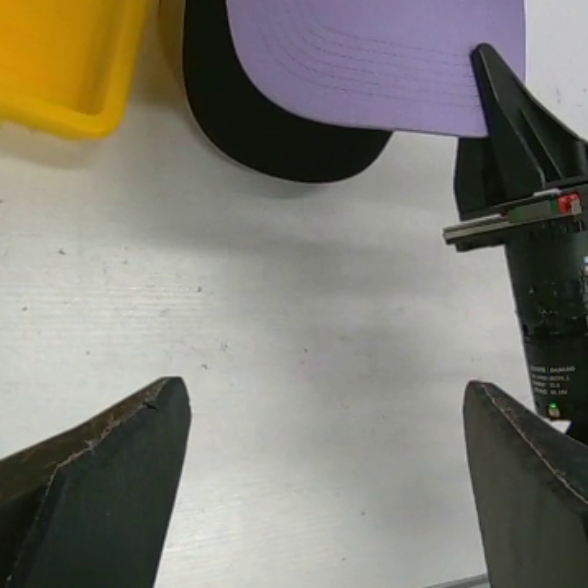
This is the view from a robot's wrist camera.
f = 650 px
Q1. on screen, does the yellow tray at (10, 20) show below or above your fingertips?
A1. above

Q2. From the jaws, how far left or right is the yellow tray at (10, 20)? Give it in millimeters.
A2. left 217

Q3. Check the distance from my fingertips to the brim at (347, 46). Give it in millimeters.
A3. 211

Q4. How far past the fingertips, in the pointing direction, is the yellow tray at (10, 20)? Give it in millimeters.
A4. 333

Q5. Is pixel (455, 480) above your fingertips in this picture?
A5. no

